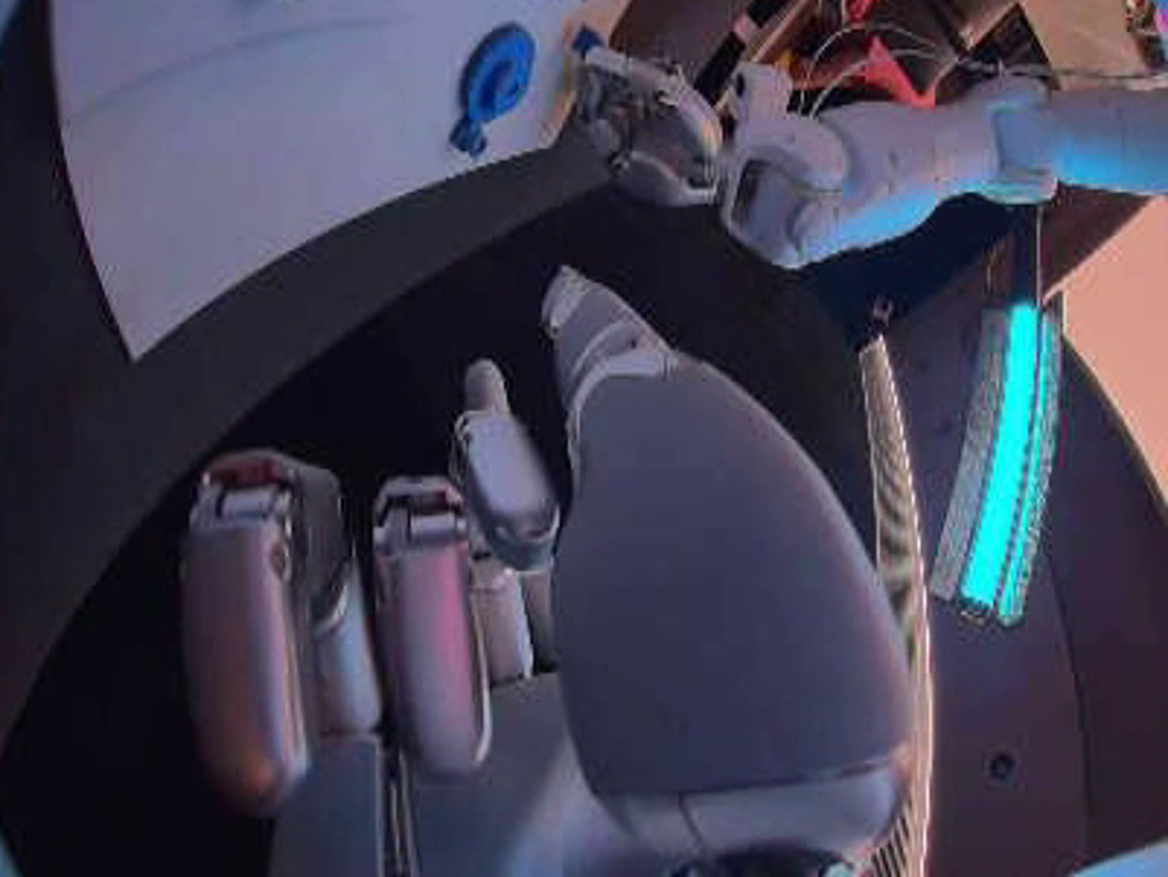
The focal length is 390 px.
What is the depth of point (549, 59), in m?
0.263
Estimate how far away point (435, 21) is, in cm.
15.5
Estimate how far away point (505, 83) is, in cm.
21.9
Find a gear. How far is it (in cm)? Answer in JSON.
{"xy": [493, 71], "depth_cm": 20.9}
